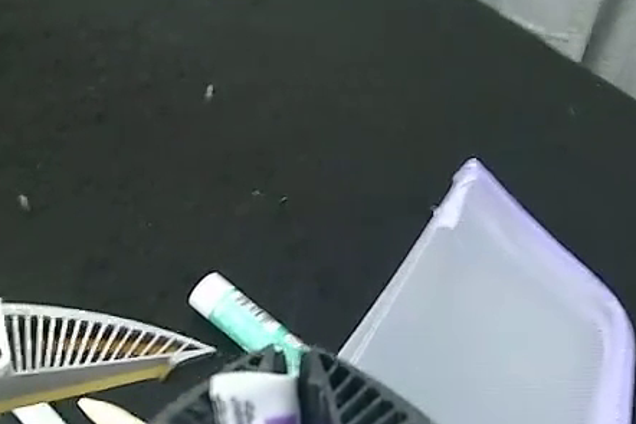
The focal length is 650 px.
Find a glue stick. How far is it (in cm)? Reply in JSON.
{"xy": [246, 324], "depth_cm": 30.6}
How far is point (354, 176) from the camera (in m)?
0.369
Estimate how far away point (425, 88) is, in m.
0.402
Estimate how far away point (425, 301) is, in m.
0.338
